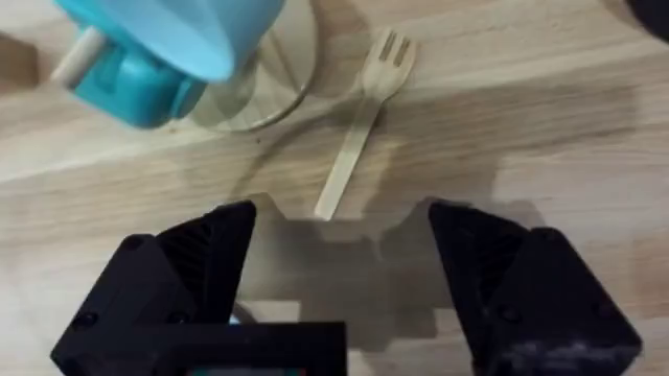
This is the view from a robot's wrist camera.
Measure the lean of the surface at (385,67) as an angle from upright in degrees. 89 degrees.
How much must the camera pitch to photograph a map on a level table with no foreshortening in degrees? 7 degrees.
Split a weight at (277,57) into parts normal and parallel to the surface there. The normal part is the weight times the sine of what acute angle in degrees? 86 degrees.
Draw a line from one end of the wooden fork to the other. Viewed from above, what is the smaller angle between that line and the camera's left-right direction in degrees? 63 degrees.
